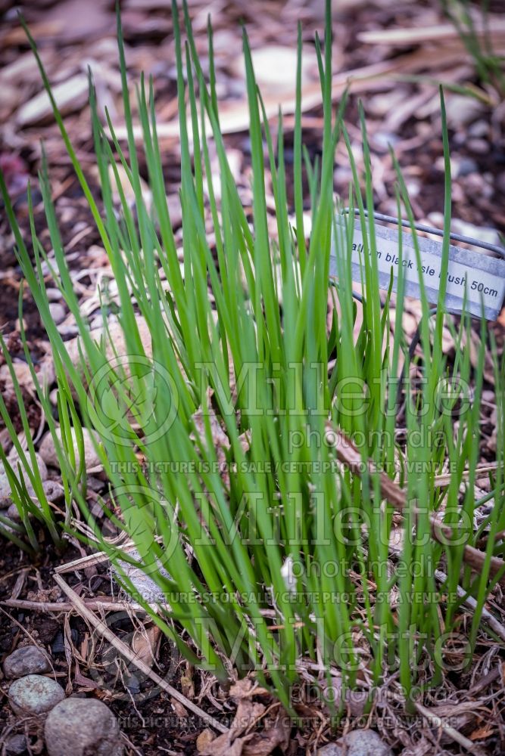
the gray pebble @ column 35, row 694 size along longest axis = 2.7 cm
sensor-to-gray pebble @ column 35, row 694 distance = 50.6 cm
